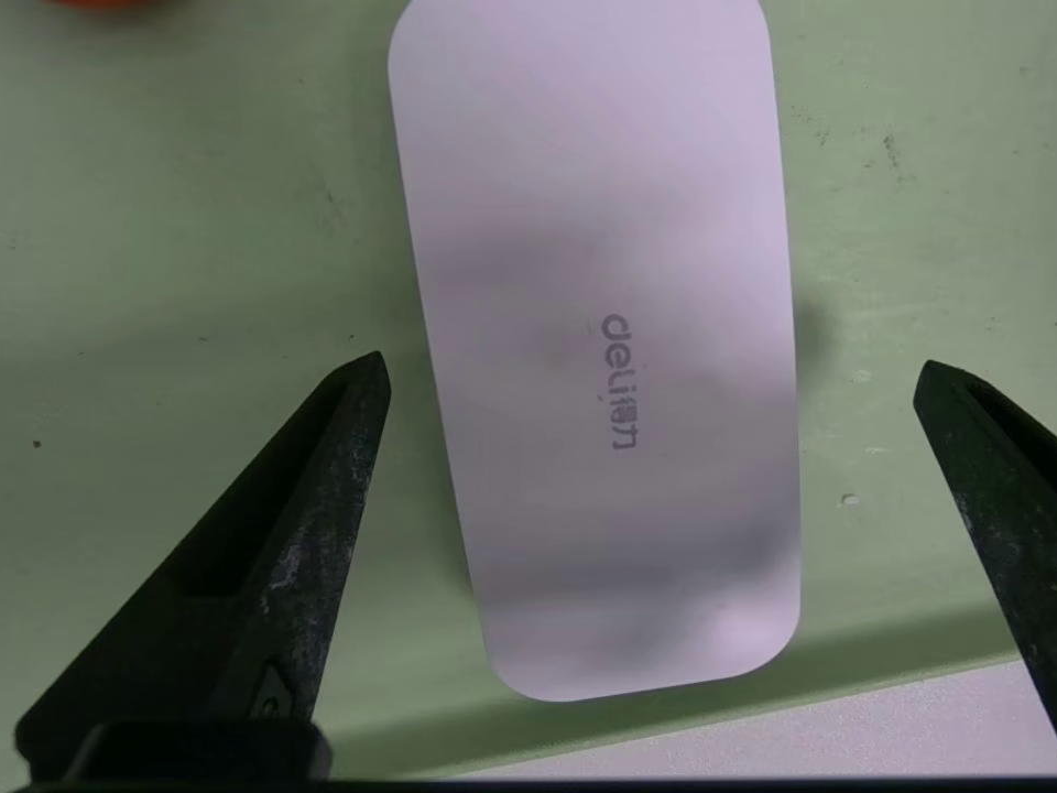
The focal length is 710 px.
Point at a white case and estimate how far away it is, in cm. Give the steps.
Position in the image: (597, 341)
Endpoints: (431, 356), (793, 321)
Span in pixels = sqrt((793 - 431)**2 + (356 - 321)**2) = 364 px
Physical span ~ 6.0 cm
Distance = focal length * physical span / span in pixels = 710 * 6.0 / 364 = 11.7 cm
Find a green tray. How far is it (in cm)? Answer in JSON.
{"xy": [113, 276], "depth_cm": 13.6}
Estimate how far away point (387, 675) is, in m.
0.161
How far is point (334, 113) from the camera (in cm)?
13.3
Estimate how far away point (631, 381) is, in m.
0.117
